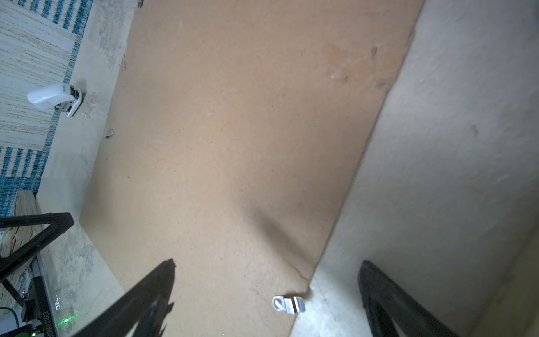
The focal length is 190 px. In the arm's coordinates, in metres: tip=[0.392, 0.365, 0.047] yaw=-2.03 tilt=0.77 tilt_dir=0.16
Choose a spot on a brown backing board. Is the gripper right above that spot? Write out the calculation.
Brown backing board: at (253, 87)
Going straight down, the gripper lands at: (286, 258)
Offset right in the picture ≈ -0.021 m
Offset up in the picture ≈ 0.110 m
Picture right, in the arm's axes = (cos(yaw), sin(yaw)) = (cos(-2.03), sin(-2.03)) = (-0.443, -0.896)
Picture up, in the arm's axes = (-sin(yaw), cos(yaw)) = (0.896, -0.443)
Move = offset right × picture right + offset up × picture up = -0.021 × (-0.443, -0.896) + 0.110 × (0.896, -0.443) = (0.108, -0.030) m
Target = tip + move = (0.392, 0.365) + (0.108, -0.030) = (0.500, 0.335) m
Distance to move = √(0.108² + (-0.030)²) = 0.112 m
Lined up (within 0.02 m)? 0.112 ≥ 0.02, so no
